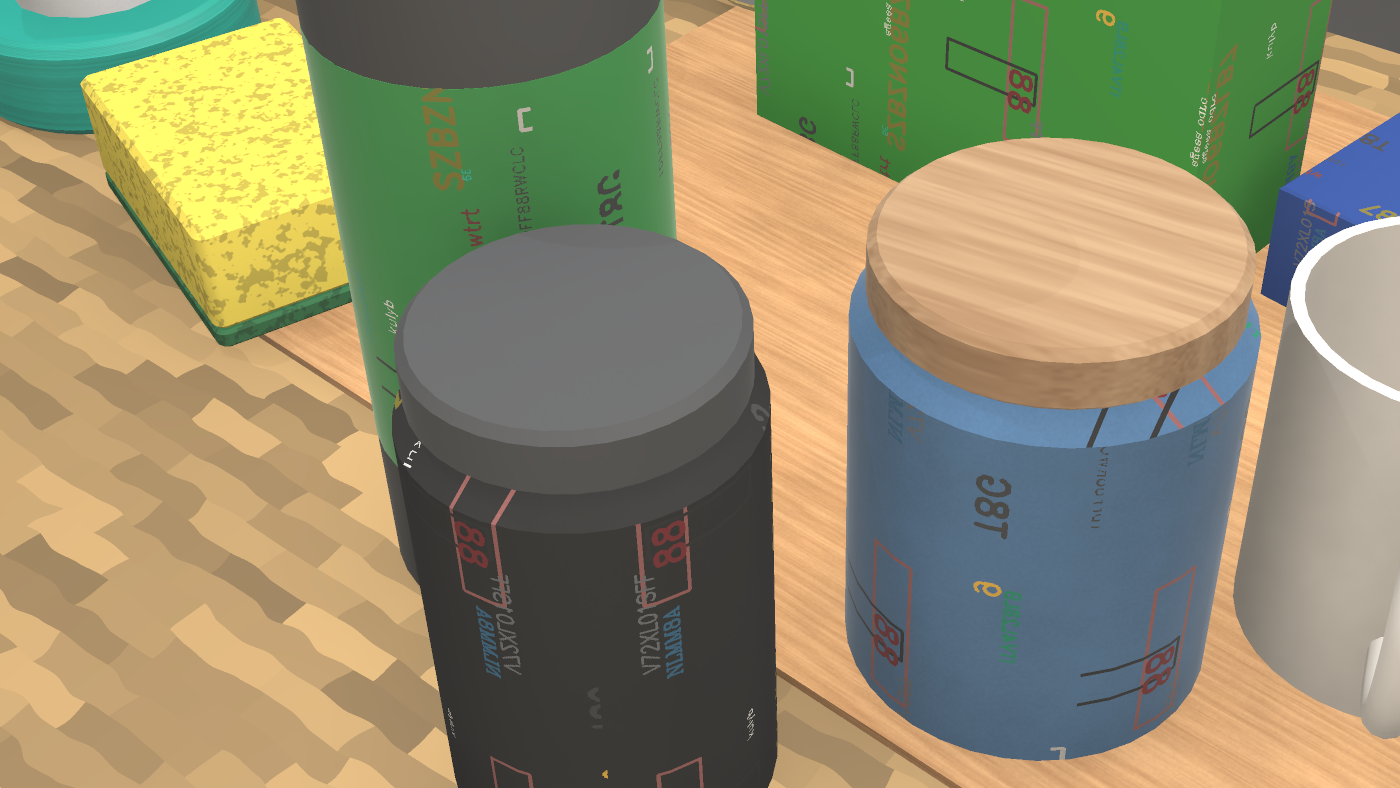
Comparing the jar near column 1043, row 442 and the sponge near column 226, row 176, the more distant object is the sponge.
The depth of the point at column 294, row 376 is 55.7 centimeters.
Between the point at column 781, row 545 and the point at column 802, row 108, the more distant from the lens is the point at column 802, row 108.
The distance of the jar near column 1043, row 442 from the sponge near column 226, row 176 is about 28.7 centimeters.
Ranking the point at column 1325, row 408 and the point at column 1165, row 79 by depth, the farther comes out as the point at column 1165, row 79.
In camera coordinates, the point at column 31, row 485 has a depth of 52.4 centimeters.
The point at column 294, row 376 and the point at column 31, row 485 are 7.8 centimeters apart.
The camera sees the point at column 361, row 626 at a depth of 47.9 centimeters.
